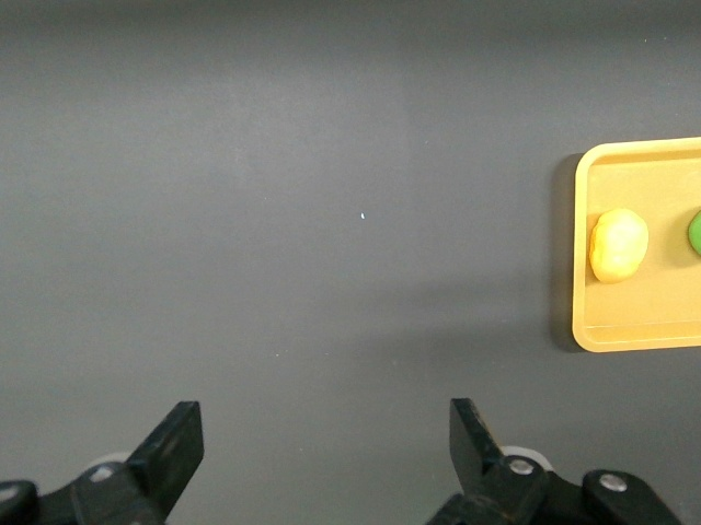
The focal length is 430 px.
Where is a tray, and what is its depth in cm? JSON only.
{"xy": [651, 311], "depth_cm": 55.1}
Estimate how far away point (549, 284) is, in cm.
55.0
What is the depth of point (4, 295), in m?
0.554
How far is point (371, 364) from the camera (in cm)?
56.8
